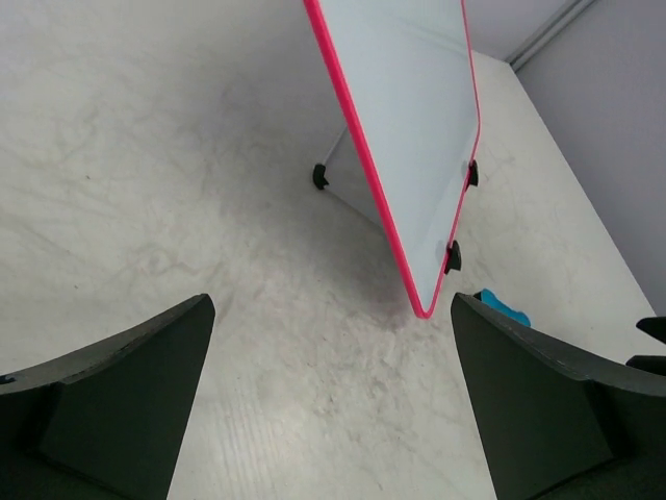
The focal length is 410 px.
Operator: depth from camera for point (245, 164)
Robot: 35.0 cm
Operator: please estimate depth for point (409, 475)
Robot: 29.7 cm
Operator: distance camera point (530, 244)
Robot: 53.9 cm
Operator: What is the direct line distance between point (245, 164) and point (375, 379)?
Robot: 20.8 cm
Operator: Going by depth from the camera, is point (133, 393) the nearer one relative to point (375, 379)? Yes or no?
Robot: yes
